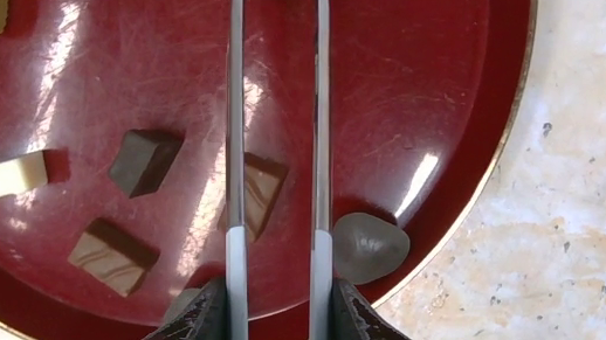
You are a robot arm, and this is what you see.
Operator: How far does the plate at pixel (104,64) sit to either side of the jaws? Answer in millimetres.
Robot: Left by 81 mm.
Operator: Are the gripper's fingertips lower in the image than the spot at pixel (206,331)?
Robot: No.
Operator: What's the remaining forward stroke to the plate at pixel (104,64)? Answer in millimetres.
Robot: 117 mm.
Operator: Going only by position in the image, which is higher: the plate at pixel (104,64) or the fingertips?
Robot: The plate at pixel (104,64).
